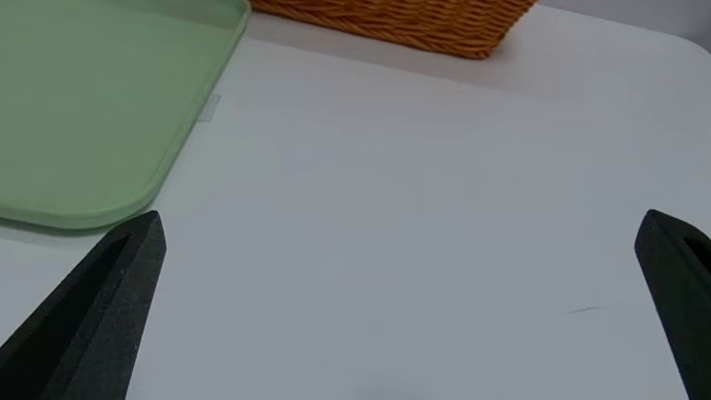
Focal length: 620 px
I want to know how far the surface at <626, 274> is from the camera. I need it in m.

0.302

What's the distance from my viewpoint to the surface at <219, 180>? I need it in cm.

29.9

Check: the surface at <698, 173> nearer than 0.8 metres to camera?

Yep

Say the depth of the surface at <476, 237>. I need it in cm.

30.1

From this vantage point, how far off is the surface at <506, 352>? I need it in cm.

24.7

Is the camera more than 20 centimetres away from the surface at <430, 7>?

Yep

